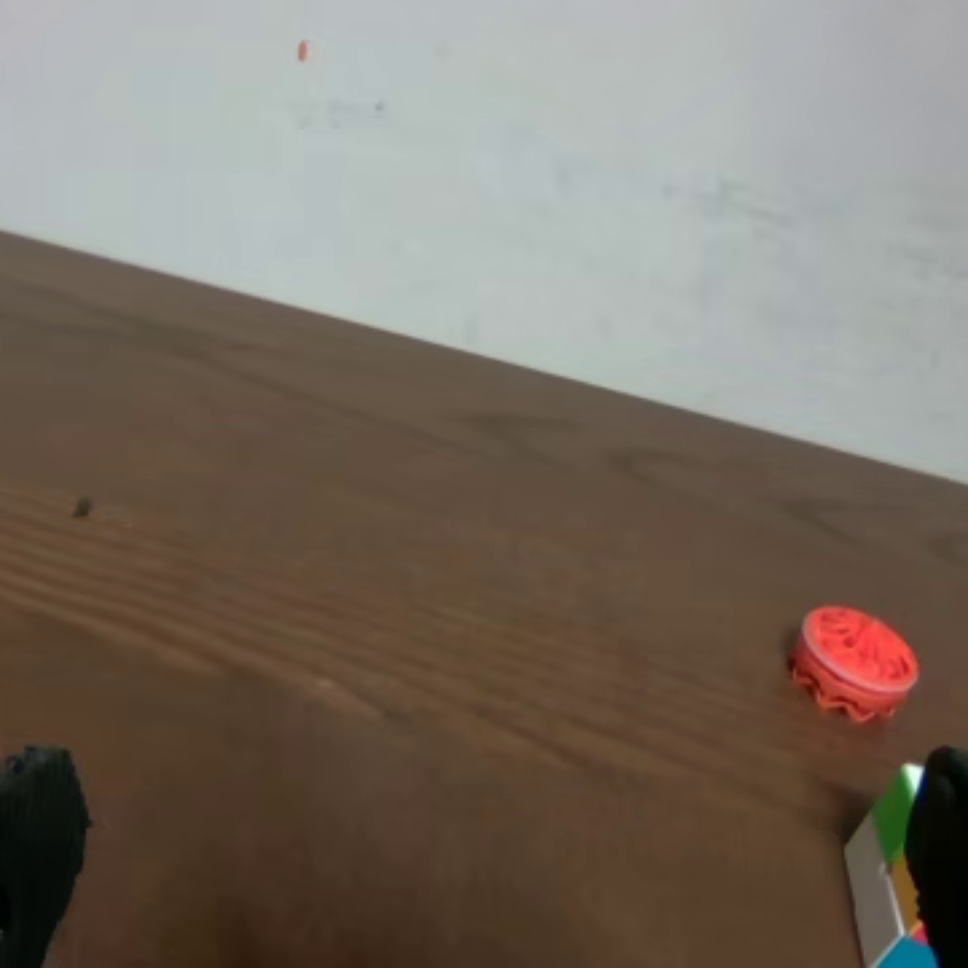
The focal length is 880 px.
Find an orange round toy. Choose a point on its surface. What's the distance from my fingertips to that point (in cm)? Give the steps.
Where the fingertips would meet: at (474, 795), depth ≈ 9.5 cm
Orange round toy: at (856, 662), depth ≈ 37.5 cm
Ahead = object depth − fingertip depth = 37.5 − 9.5 = 28.0 cm
Right of the fingertips ≈ 16.2 cm
Down from the fingertips ≈ 4.2 cm
Total distance = √(ahead² + right² + down²) = √(28.0² + 16.2² + 4.2²) = 32.6 cm
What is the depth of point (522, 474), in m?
0.49
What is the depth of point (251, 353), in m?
0.54
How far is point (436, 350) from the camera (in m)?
0.60
